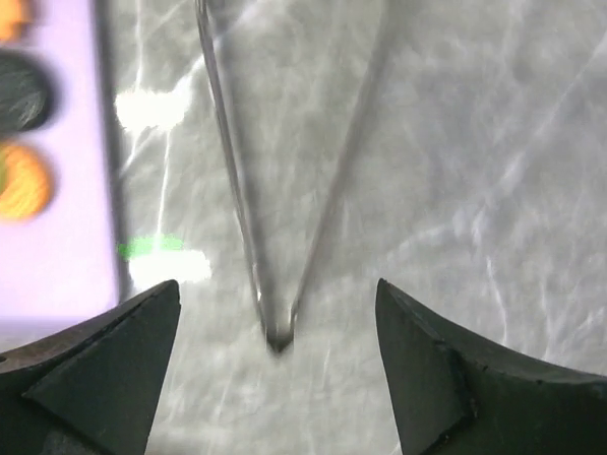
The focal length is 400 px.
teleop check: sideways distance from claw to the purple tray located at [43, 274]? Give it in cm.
16.4 cm to the left

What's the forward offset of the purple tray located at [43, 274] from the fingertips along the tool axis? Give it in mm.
~74 mm

